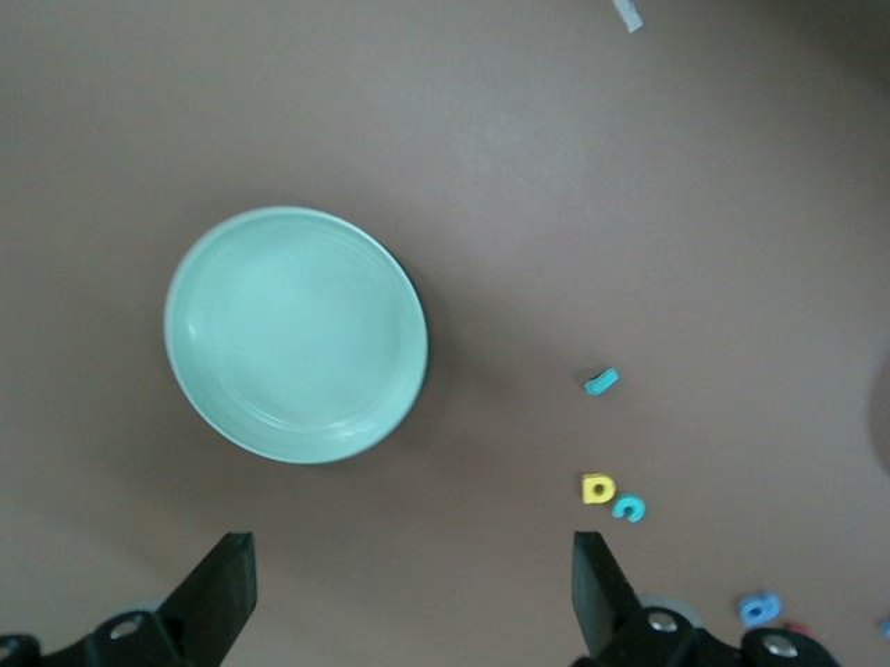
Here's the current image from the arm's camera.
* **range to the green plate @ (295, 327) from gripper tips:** 11in
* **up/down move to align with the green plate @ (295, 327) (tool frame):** up 2in
